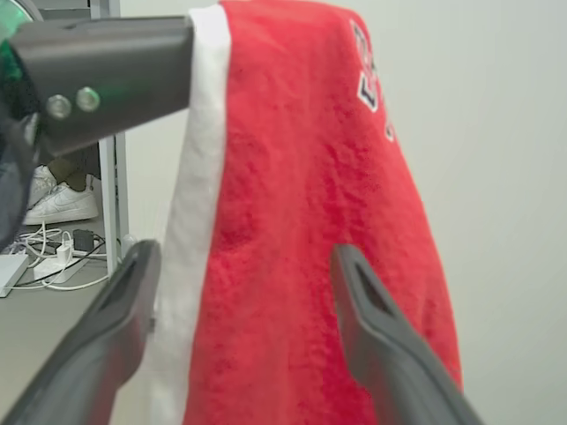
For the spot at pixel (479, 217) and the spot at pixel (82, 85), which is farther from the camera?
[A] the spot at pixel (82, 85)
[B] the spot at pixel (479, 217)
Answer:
[B]
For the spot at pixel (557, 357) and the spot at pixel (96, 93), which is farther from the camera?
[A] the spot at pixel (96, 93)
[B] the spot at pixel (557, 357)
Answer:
[B]
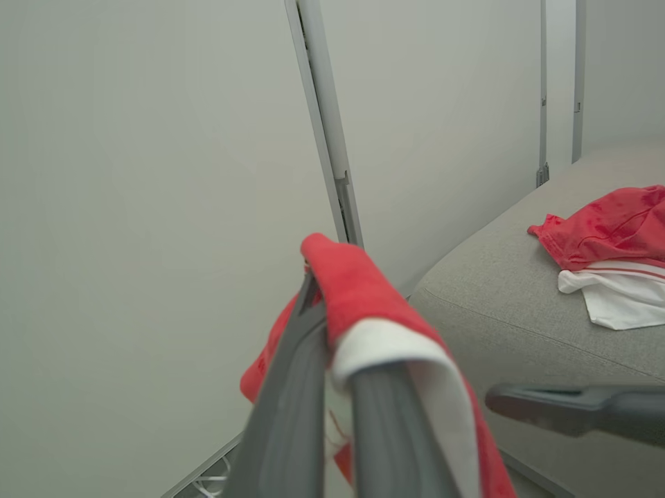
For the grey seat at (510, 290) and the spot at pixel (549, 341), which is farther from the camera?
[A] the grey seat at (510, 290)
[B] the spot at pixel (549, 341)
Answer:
[A]
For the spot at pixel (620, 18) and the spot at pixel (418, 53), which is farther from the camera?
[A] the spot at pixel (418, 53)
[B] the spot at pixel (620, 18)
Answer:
[B]
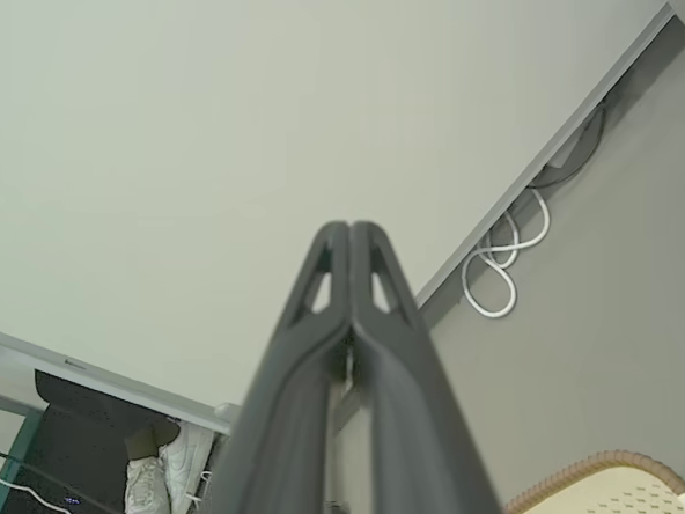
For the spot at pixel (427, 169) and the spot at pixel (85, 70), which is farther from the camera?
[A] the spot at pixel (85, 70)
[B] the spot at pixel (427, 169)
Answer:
[B]
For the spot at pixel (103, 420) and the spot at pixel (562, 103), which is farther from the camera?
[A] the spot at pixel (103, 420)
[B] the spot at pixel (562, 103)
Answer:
[A]
